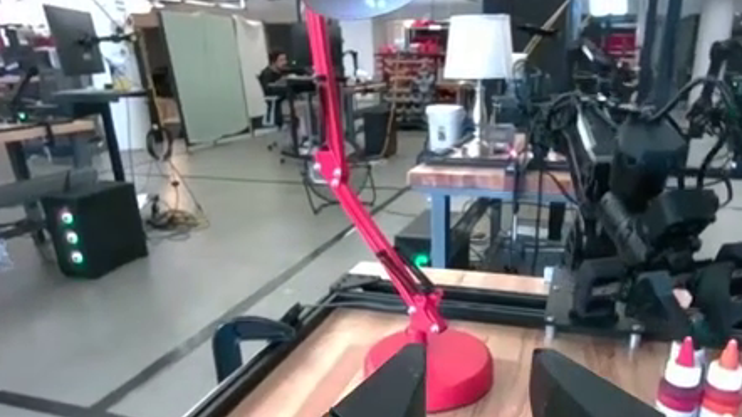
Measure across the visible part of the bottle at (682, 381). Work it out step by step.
True span ≈ 3.3 cm
Edges: (661, 378), (701, 385)
Span in the image = √((701 - 661)² + (385 - 378)²) = 41 px
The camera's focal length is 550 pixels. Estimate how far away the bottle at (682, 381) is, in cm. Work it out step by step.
Distance = focal length · true span / span in the image = 550 · 3.3 / 41 = 44.3 cm
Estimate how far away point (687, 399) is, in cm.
46.5
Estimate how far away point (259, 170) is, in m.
5.956
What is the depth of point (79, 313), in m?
2.896
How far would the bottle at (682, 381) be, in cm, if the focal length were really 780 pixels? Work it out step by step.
Distance = focal length · true span / span in the image = 780 · 3.3 / 41 = 62.8 cm
